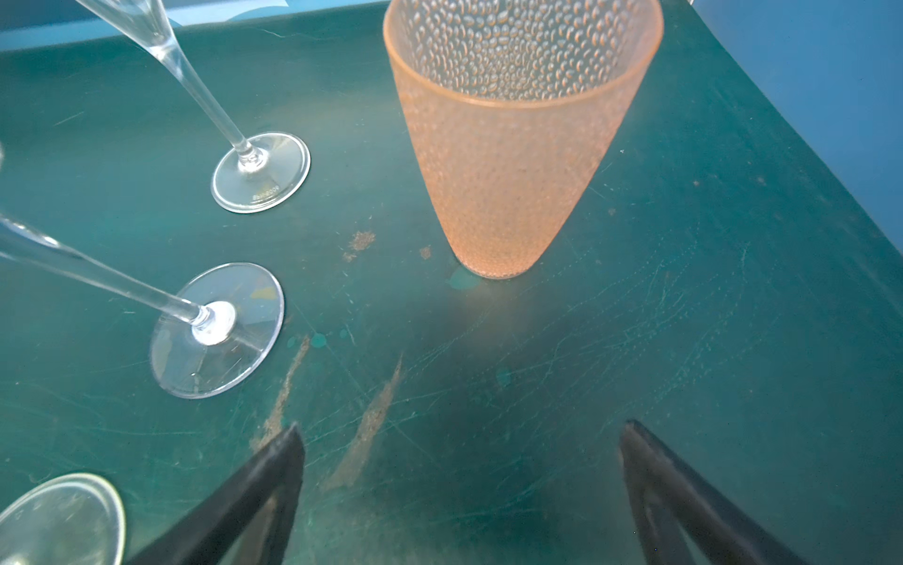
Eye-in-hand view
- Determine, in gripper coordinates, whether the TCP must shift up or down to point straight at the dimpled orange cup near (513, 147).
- up
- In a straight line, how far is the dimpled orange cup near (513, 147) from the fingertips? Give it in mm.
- 81 mm
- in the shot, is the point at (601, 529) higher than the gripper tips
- no
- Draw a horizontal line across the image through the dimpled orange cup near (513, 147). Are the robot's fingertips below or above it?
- below
